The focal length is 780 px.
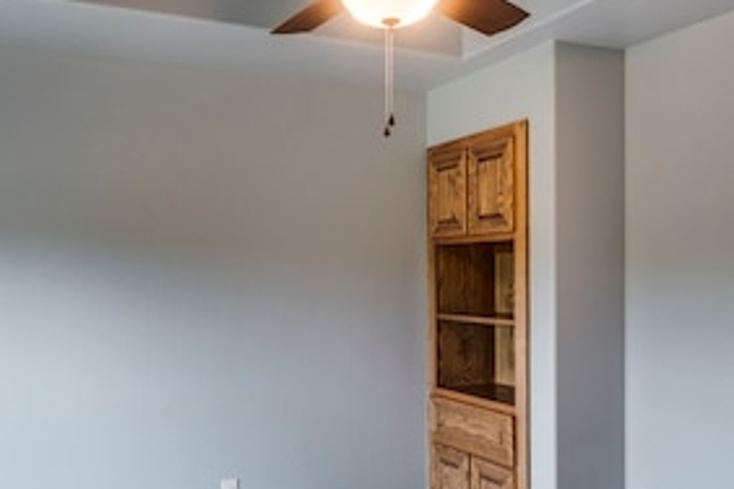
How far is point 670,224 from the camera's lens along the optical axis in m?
3.22

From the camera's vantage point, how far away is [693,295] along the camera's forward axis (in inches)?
123

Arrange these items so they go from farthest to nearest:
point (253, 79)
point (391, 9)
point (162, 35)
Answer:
1. point (253, 79)
2. point (162, 35)
3. point (391, 9)

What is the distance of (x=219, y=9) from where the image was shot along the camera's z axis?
300cm

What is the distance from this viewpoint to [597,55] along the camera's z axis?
3.37 meters

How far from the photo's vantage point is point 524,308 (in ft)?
11.2

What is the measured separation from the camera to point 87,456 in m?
3.27

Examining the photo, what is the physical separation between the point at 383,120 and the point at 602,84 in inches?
42.6

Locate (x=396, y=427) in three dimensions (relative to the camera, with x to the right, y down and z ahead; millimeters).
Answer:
(146, 943, 3986)

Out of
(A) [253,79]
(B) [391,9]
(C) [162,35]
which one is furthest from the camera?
(A) [253,79]

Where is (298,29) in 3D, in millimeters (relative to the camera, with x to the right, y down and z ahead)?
(-221, -669, 2463)

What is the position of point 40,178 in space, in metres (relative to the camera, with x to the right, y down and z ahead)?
(-1.38, -0.28, 3.22)

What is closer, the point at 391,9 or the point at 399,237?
the point at 391,9

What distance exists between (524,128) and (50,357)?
88.2 inches

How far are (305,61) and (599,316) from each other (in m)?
1.68

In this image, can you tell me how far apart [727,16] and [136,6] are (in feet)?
7.11

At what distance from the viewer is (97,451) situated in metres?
3.29

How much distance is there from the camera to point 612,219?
3400mm

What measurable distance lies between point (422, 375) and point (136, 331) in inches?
59.1

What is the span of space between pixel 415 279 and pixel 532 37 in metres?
1.37

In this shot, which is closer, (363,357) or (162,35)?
(162,35)

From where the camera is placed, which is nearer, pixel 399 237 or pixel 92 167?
pixel 92 167

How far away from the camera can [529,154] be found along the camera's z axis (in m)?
3.42
